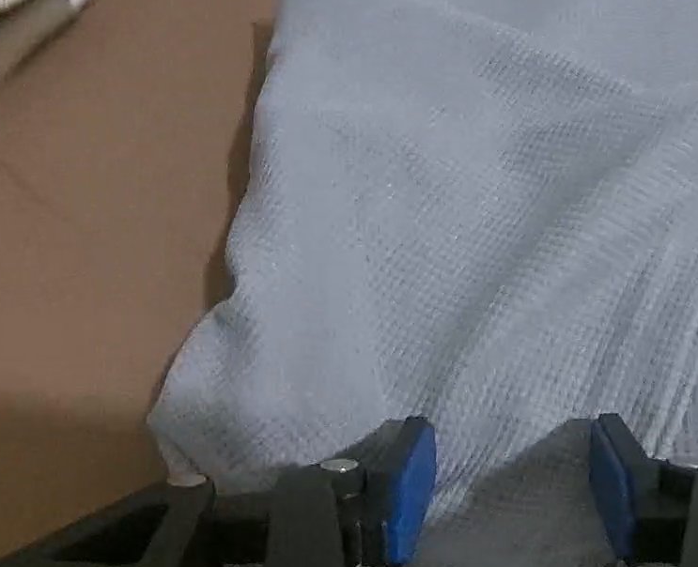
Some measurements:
Say the depth of the grey-blue waffle-knit shirt at column 592, row 144. A rough figure will do.
About 192 mm.

Could you estimate how far the spot at column 405, row 357 is from the camera? A rough figure will do.
About 168 mm.

